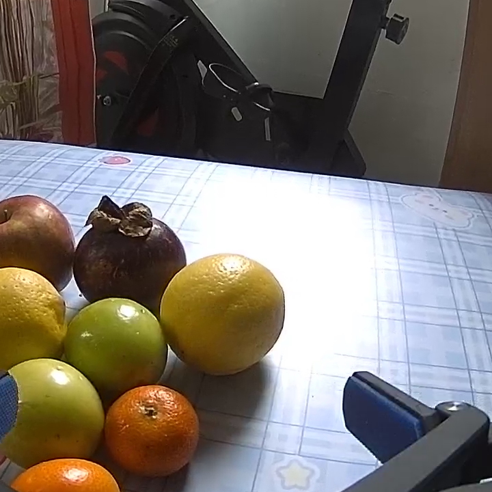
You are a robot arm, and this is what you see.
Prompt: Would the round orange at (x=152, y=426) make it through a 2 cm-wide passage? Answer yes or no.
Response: No.

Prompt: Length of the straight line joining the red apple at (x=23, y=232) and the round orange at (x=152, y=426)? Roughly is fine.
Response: 13 cm.

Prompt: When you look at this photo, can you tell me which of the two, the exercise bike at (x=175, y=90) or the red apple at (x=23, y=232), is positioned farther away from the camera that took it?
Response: The exercise bike.

